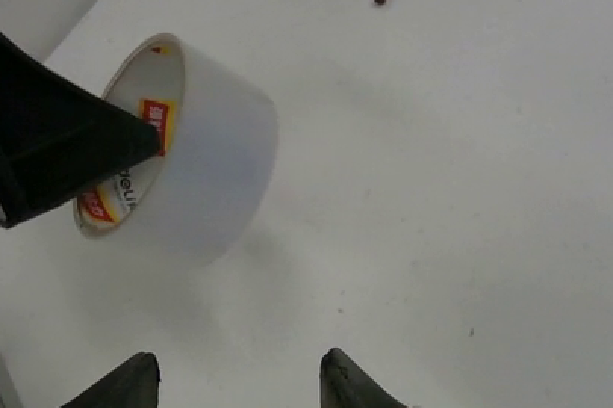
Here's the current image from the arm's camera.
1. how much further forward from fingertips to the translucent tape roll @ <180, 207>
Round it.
9 centimeters along the approach axis.
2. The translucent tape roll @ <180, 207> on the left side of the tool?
Yes
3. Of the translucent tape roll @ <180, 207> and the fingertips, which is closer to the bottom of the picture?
The fingertips are nearer the bottom of the picture than the translucent tape roll @ <180, 207>.
